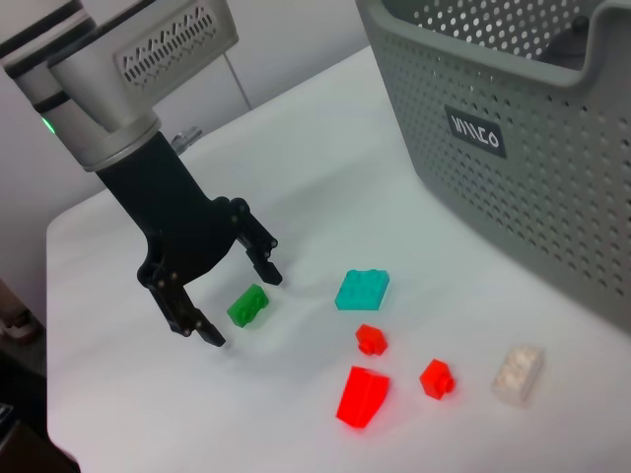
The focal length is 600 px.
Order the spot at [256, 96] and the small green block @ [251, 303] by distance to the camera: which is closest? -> the small green block @ [251, 303]
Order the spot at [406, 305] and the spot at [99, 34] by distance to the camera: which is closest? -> the spot at [99, 34]
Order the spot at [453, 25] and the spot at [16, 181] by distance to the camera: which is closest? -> the spot at [453, 25]
